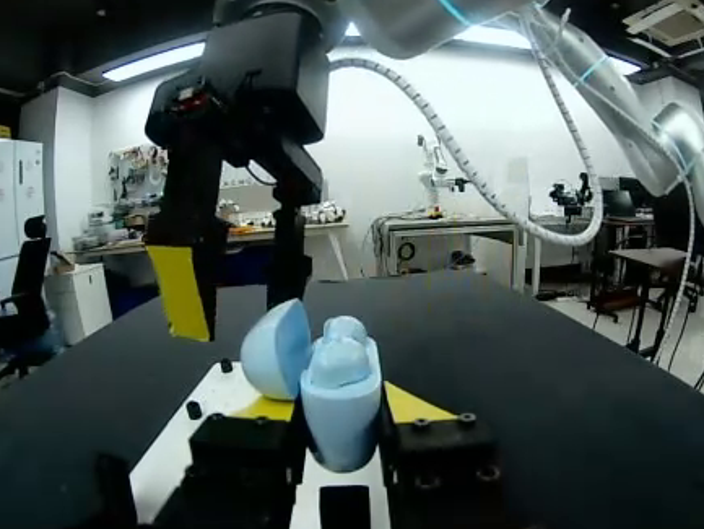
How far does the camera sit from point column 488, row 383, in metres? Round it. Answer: Approximately 0.27 m.
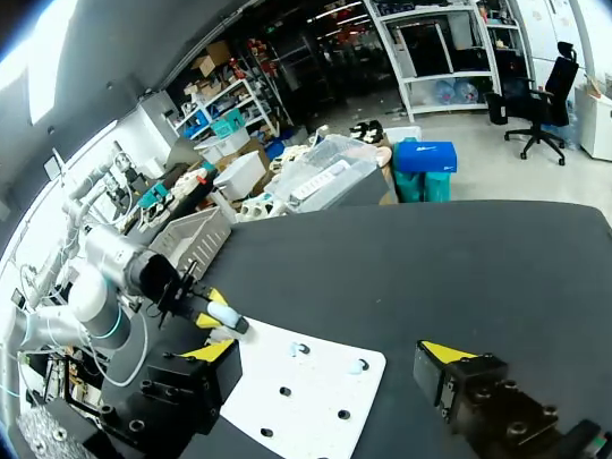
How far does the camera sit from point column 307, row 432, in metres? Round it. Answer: Approximately 0.19 m.
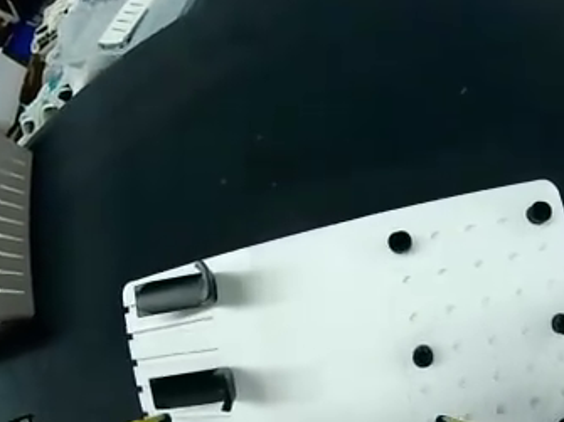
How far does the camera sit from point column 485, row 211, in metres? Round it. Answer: Approximately 0.17 m.
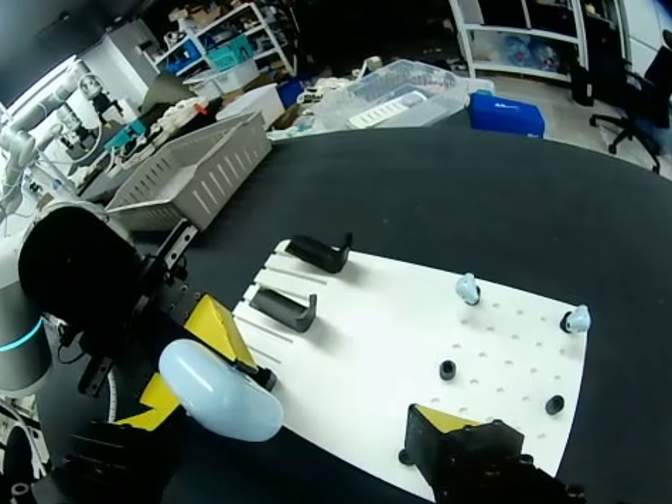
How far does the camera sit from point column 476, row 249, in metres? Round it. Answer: Approximately 0.24 m.
